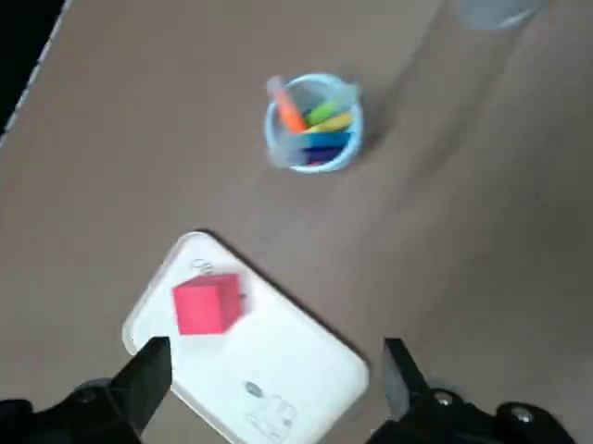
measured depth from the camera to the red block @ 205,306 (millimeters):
417
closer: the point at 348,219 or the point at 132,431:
point at 132,431
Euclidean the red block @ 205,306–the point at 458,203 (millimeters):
311
